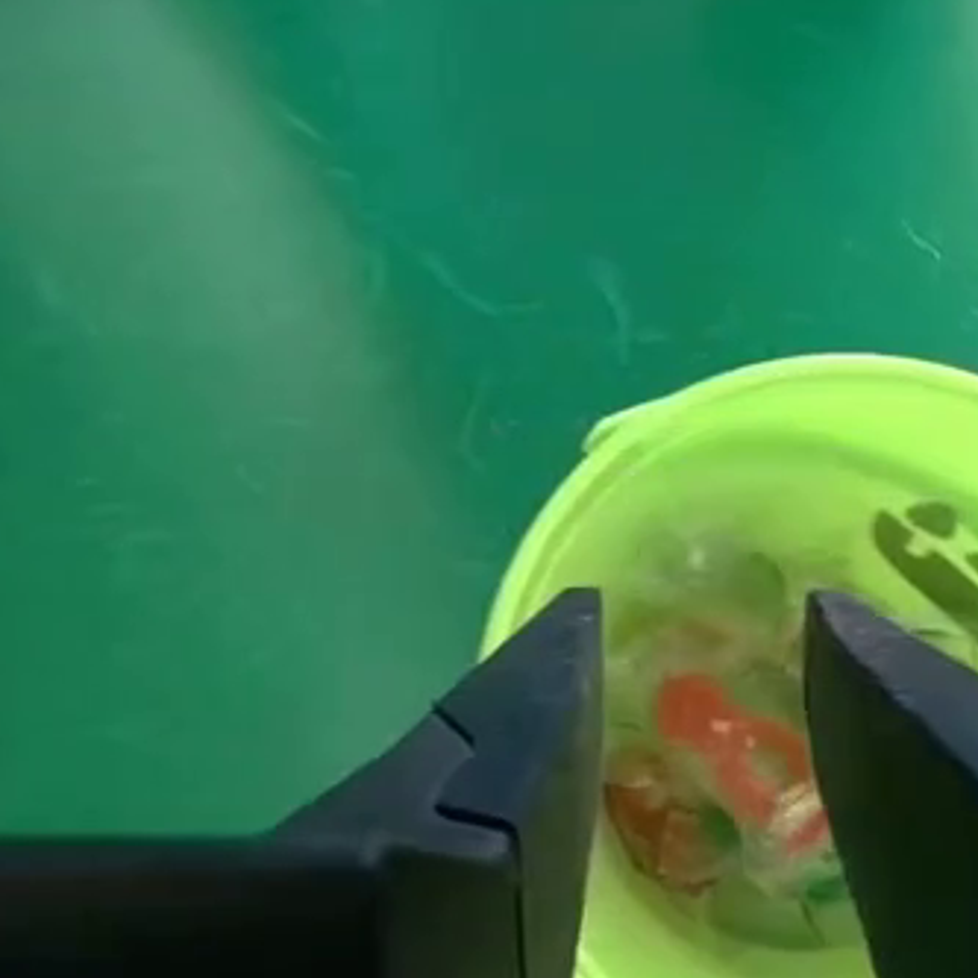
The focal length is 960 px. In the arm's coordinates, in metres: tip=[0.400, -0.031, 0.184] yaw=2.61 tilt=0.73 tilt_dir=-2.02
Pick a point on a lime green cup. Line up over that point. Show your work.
Lime green cup: at (859, 462)
Going straight down, the gripper lands at: (715, 753)
Offset right in the image ~ 0.037 m
Offset up in the image ~ 0.067 m
Image right, in the arm's axes = (cos(yaw), sin(yaw)) = (cos(2.61), sin(2.61)) = (-0.862, 0.507)
Image up, in the arm's axes = (-sin(yaw), cos(yaw)) = (-0.507, -0.862)
Move = offset right * image right + offset up * image up = 0.037 * (-0.862, 0.507) + 0.067 * (-0.507, -0.862) = (-0.066, -0.039) m
Goal = tip + move = (0.400, -0.031) + (-0.066, -0.039) = (0.334, -0.070) m
Length of the move = sqrt((-0.066)**2 + (-0.039)**2) = 0.077 m
Lined up before moving (within 0.02 m)? 0.077 >= 0.02, so no
